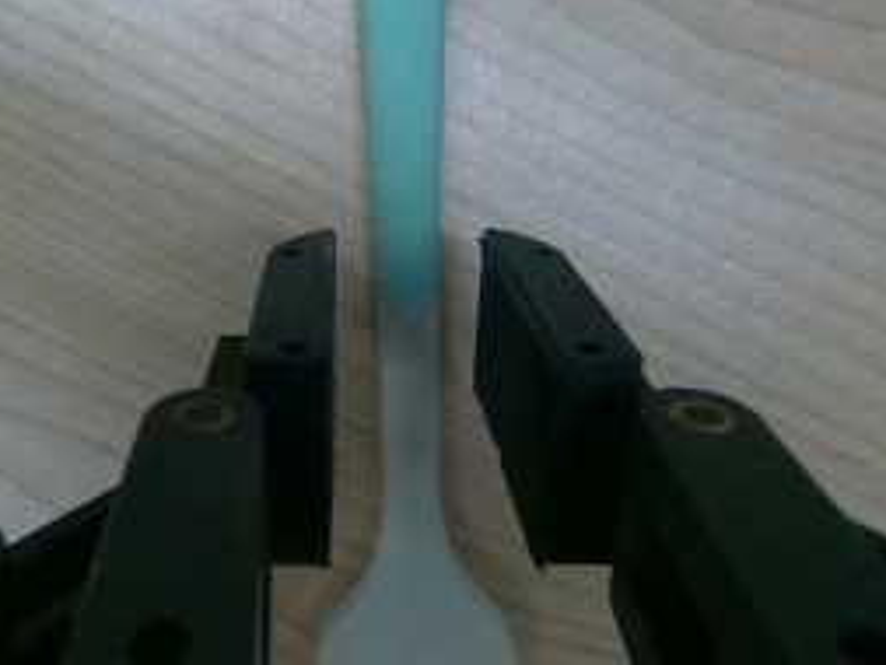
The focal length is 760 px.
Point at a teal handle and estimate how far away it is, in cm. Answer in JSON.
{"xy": [411, 141], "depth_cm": 11.6}
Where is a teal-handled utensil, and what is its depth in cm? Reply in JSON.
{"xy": [414, 617], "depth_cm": 10.6}
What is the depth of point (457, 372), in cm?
10.7
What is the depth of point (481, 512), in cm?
12.6
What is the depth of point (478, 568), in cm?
12.5
